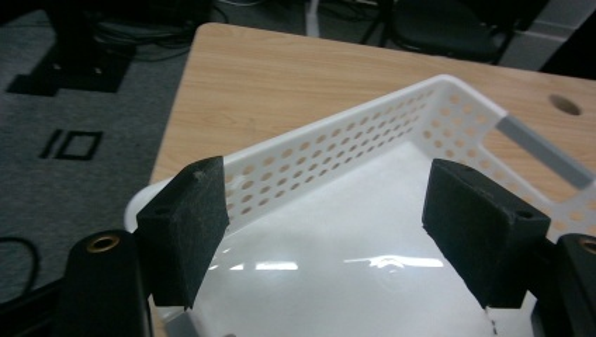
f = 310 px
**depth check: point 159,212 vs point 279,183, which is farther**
Point 279,183

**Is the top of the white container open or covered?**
The top of the white container is open.

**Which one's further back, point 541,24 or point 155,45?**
Point 541,24

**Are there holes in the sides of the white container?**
Yes, its sides are dotted with rows of holes.

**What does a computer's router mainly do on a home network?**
It directs data between devices and the internet.

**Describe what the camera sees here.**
A white plastic container with perforated sides sits on a light wood tabletop, with two black gripper fingers in front of it. Behind and to the left is a dark grey floor with some cables and dark furniture.

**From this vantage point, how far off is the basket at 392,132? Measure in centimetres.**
29.9 cm

